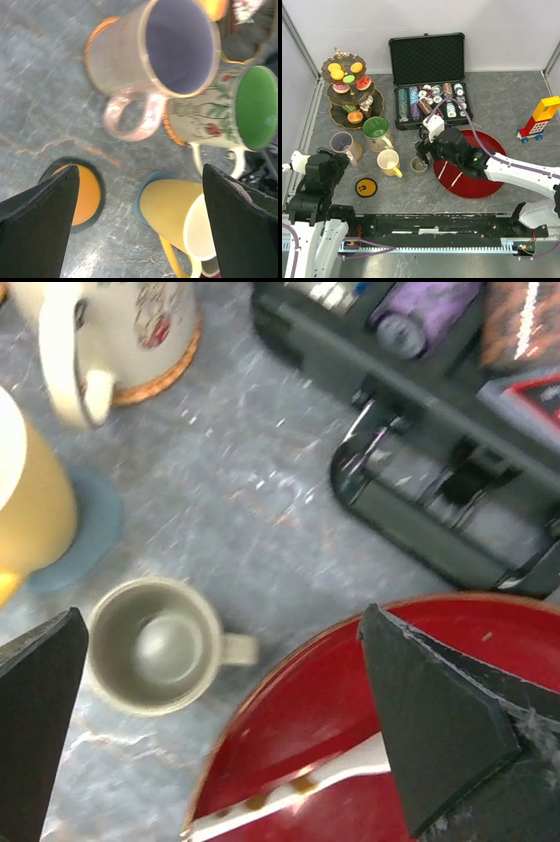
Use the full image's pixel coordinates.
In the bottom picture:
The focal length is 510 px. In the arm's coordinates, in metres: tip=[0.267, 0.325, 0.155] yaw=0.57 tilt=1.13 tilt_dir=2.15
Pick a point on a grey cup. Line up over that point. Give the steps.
Grey cup: at (155, 646)
Going straight down, the gripper lands at: (230, 647)
Offset right in the image ≈ -0.043 m
Offset up in the image ≈ 0.003 m
Image right, in the arm's axes = (cos(yaw), sin(yaw)) = (cos(0.57), sin(0.57)) = (0.842, 0.540)
Image up, in the arm's axes = (-sin(yaw), cos(yaw)) = (-0.540, 0.842)
Move = offset right * image right + offset up * image up = -0.043 * (0.842, 0.540) + 0.003 * (-0.540, 0.842) = (-0.038, -0.021) m
New position = tip + move = (0.267, 0.325) + (-0.038, -0.021) = (0.229, 0.304) m
Distance to move = sqrt((-0.038)^2 + (-0.021)^2) = 0.043 m
Already lined up (within 0.02 m)? 0.043 >= 0.02, so no
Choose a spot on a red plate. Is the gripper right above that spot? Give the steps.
Red plate: at (553, 667)
Going straight down, the gripper lands at: (230, 647)
Offset right in the image ≈ 0.179 m
Offset up in the image ≈ -0.009 m
Image right, in the arm's axes = (cos(yaw), sin(yaw)) = (cos(0.57), sin(0.57)) = (0.842, 0.540)
Image up, in the arm's axes = (-sin(yaw), cos(yaw)) = (-0.540, 0.842)
Move = offset right * image right + offset up * image up = 0.179 * (0.842, 0.540) + (-0.009) * (-0.540, 0.842) = (0.156, 0.089) m
New position = tip + move = (0.267, 0.325) + (0.156, 0.089) = (0.423, 0.414) m
Distance to move = sqrt(0.156^2 + 0.089^2) = 0.180 m
Lined up (within 0.02 m)? 0.180 >= 0.02, so no
